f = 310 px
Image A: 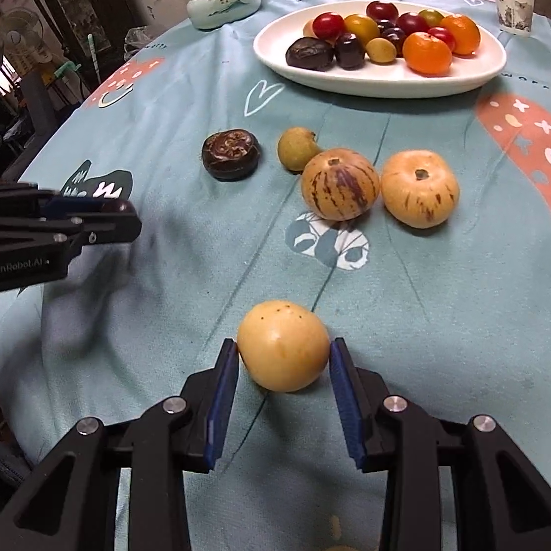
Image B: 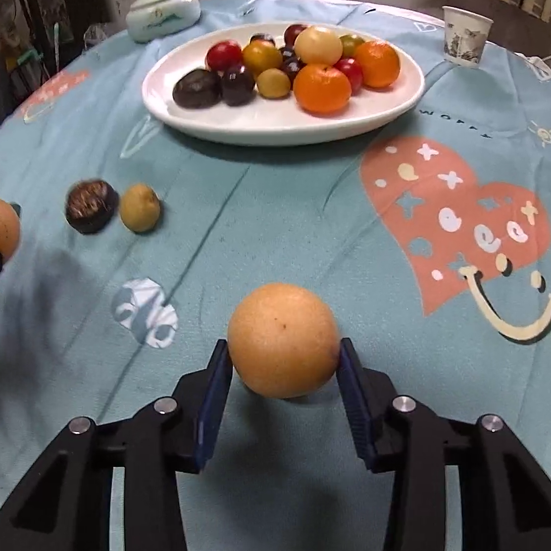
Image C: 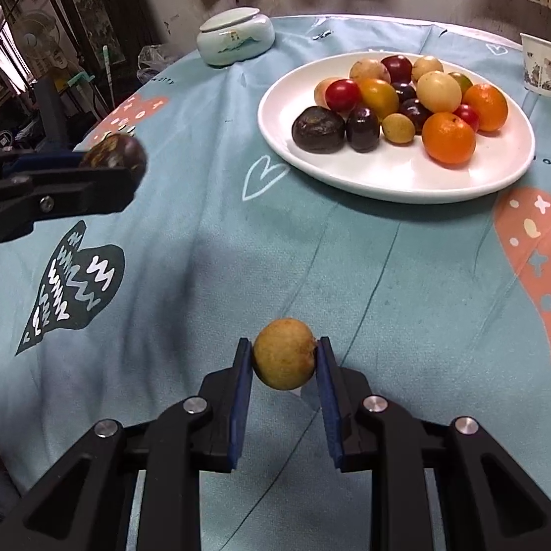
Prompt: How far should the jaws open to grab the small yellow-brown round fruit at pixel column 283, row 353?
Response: Around 2.4 centimeters.

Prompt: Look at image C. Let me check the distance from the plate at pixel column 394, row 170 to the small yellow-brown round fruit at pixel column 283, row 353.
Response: Around 17.2 centimeters.

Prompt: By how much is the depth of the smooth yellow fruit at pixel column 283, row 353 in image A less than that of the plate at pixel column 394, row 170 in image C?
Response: 10.9 centimeters.

